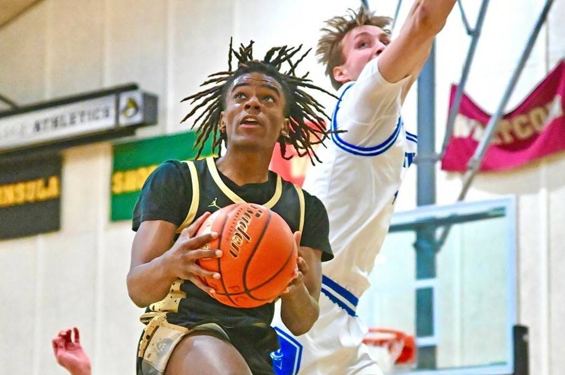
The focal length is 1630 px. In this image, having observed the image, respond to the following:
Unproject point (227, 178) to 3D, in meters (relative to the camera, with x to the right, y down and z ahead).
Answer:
(-0.19, -0.03, 5.60)

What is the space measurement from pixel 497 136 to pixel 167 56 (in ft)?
20.9

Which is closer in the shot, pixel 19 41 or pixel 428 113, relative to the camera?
pixel 428 113

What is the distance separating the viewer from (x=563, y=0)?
15.1m

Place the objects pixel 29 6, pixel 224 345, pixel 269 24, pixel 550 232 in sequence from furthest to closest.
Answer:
1. pixel 29 6
2. pixel 269 24
3. pixel 550 232
4. pixel 224 345

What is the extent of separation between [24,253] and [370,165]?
51.9ft

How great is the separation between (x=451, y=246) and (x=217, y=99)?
8.84 m

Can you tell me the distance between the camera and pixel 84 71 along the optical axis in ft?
73.8

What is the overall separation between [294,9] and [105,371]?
17.2 ft

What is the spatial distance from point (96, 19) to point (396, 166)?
15.5m

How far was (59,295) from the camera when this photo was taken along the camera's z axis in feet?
70.4

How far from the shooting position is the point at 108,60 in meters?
22.0

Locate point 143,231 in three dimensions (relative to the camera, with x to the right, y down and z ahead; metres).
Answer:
(-0.45, 0.14, 5.32)

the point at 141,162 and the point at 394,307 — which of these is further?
the point at 141,162

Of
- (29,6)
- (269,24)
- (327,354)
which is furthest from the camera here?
(29,6)

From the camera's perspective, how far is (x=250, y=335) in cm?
542

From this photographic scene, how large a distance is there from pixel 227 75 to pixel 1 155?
17.7m

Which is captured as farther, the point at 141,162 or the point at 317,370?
the point at 141,162

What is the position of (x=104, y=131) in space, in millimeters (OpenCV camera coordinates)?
(-2345, -739, 21492)

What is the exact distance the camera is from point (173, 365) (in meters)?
5.20

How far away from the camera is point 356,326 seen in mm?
7172

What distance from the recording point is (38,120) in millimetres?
22659

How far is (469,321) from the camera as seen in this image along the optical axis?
47.1 feet
